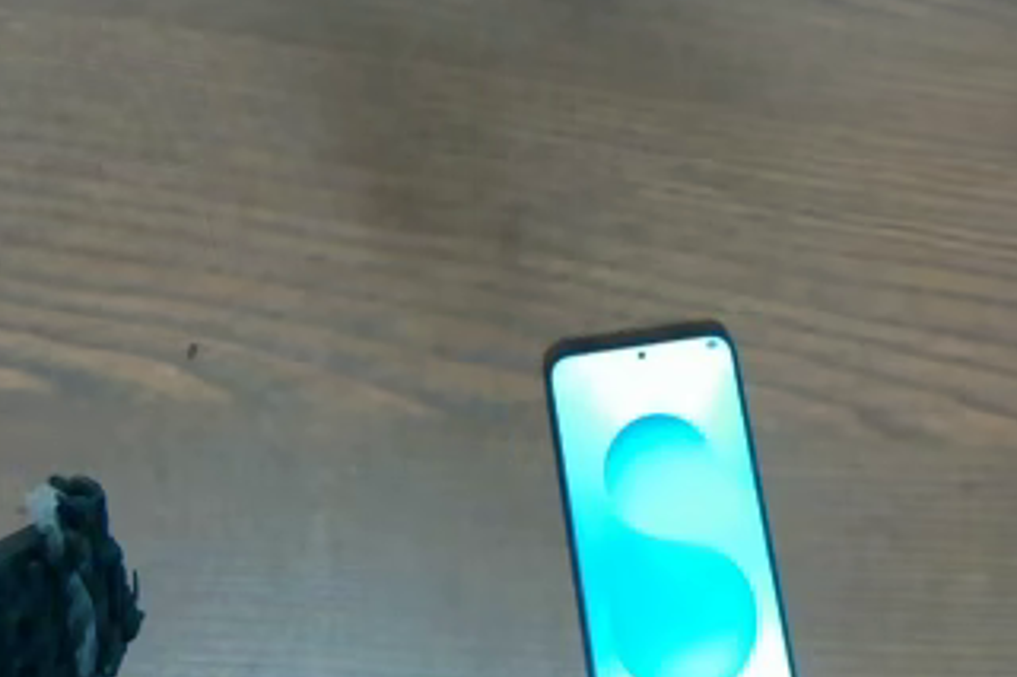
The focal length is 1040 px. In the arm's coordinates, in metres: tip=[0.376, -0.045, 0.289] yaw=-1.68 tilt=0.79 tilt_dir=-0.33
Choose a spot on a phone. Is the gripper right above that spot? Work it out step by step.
Phone: pixel (668, 538)
Spot straight below the gripper: (433, 557)
Offset right in the picture ~ 0.086 m
Offset up in the picture ~ 0.008 m
Picture right, in the arm's axes = (cos(yaw), sin(yaw)) = (cos(-1.68), sin(-1.68)) = (-0.109, -0.994)
Picture up, in the arm's axes = (-sin(yaw), cos(yaw)) = (0.994, -0.109)
Move = offset right * picture right + offset up * picture up = 0.086 * (-0.109, -0.994) + 0.008 * (0.994, -0.109) = (-0.001, -0.086) m
New position = tip + move = (0.376, -0.045) + (-0.001, -0.086) = (0.375, -0.131) m
Distance to move = sqrt((-0.001)**2 + (-0.086)**2) = 0.086 m
Lined up (within 0.02 m)? 0.086 >= 0.02, so no
